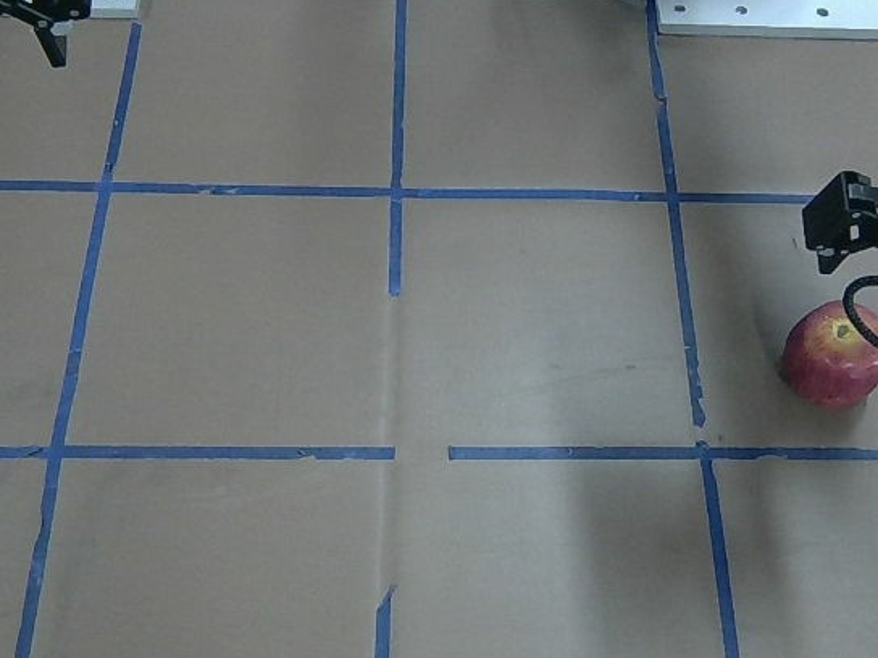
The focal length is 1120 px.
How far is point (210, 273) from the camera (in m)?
0.930
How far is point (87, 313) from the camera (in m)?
0.898
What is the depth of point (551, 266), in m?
0.940
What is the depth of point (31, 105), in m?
0.996
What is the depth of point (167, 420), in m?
0.858
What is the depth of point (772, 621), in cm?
80.3
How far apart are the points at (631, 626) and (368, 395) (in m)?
0.260
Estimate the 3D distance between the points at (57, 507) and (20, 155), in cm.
32.8
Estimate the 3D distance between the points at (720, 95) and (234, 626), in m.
0.627
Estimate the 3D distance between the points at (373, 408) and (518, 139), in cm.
28.9
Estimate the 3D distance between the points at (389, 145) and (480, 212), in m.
0.103
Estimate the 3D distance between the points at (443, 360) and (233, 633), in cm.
25.8
